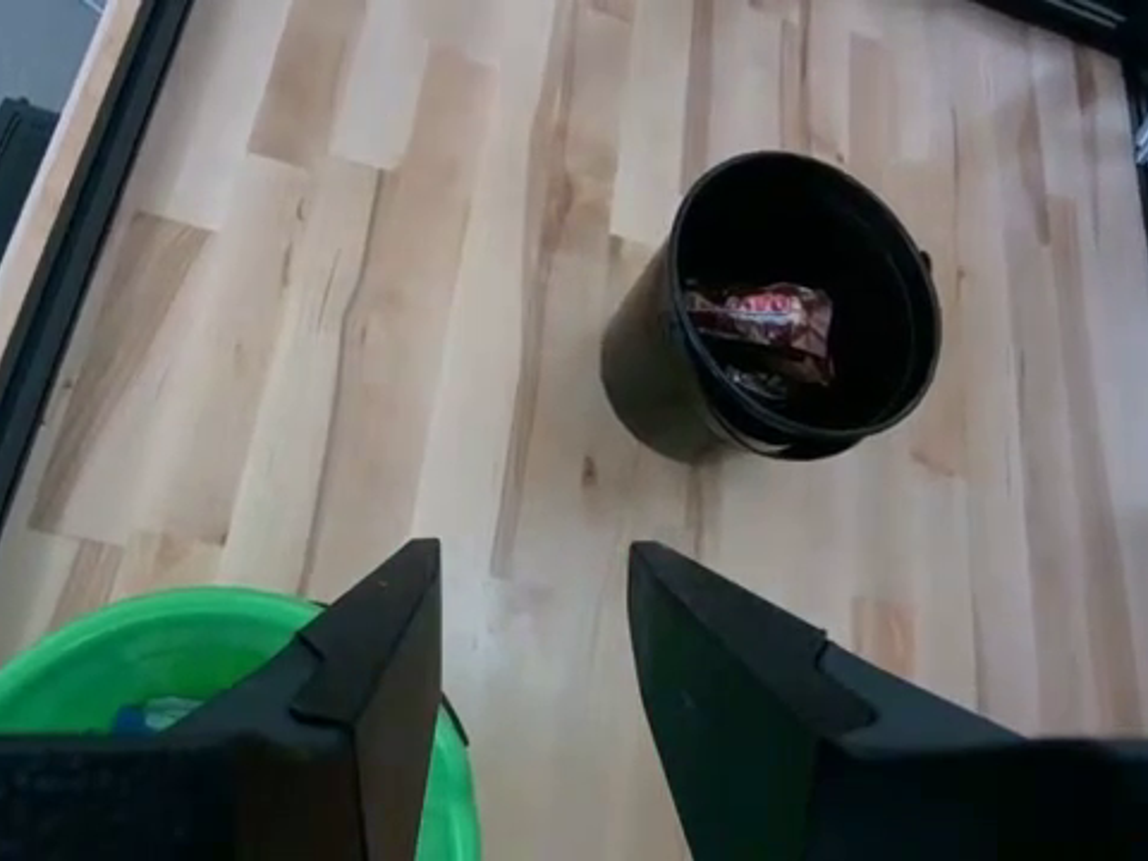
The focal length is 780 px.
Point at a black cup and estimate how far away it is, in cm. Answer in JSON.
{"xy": [778, 223], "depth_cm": 41.4}
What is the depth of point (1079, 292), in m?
0.57
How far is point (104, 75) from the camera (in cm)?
41.1
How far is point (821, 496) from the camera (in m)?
0.47
